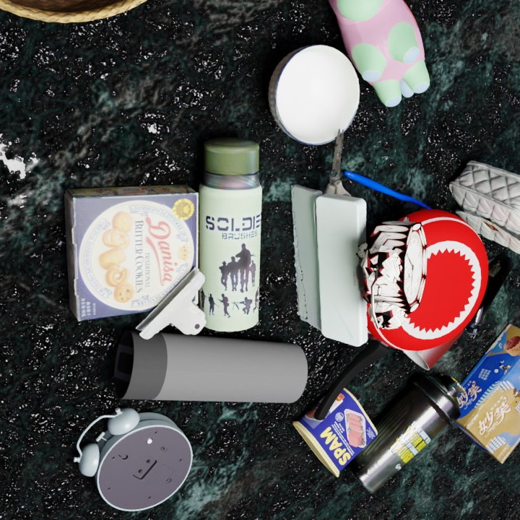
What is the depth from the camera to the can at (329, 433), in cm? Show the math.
Edges: (295, 420), (338, 477)
Actual size across the view ≈ 10.8 cm
Apparent size = √((338 - 295)² + (477 - 420)²) = 71 px
Focal length ≈ 660 px
Depth = focal length · actual size / apparent size = 660 · 10.8 / 71 = 100.4 cm
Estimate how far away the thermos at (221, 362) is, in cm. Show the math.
Edges: (114, 364), (307, 371)
Actual size across the view ≈ 24.9 cm
Apparent size = √((307 - 114)² + (371 - 364)²) = 193 px
Depth = focal length · actual size / apparent size = 660 · 24.9 / 193 = 85.2 cm
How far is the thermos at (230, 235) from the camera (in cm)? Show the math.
Edges: (230, 138), (230, 332)
Actual size across the view ≈ 23.9 cm
Apparent size = 332 - 138 = 194 px
Depth = focal length · actual size / apparent size = 660 · 23.9 / 194 = 81.3 cm
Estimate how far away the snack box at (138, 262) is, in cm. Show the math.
Edges: (130, 187), (130, 314)
Actual size across the view ≈ 14.8 cm
Apparent size = 314 - 187 = 127 px
Depth = focal length · actual size / apparent size = 660 · 14.8 / 127 = 76.9 cm
